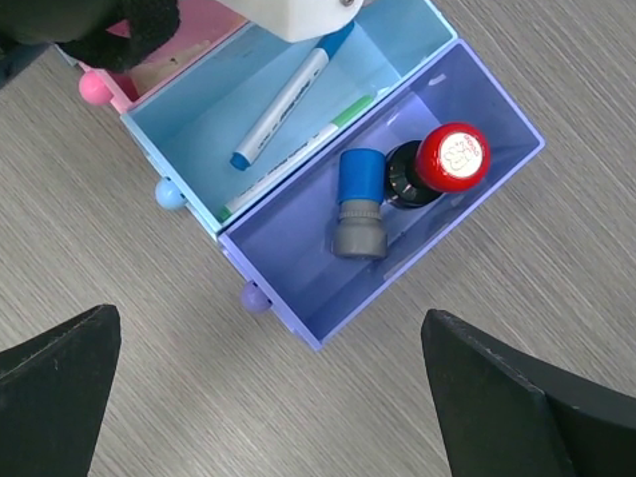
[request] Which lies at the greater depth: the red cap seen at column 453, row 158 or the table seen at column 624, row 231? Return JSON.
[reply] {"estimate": "table"}
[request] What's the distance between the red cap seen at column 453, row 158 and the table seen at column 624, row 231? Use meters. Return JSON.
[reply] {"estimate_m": 0.176}
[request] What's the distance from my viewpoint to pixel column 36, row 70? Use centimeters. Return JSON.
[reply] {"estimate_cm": 31.8}
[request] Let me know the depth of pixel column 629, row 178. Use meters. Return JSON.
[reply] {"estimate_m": 0.377}
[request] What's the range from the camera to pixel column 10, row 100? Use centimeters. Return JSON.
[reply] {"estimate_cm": 31.4}
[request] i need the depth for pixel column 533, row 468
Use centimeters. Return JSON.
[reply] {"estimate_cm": 8.7}
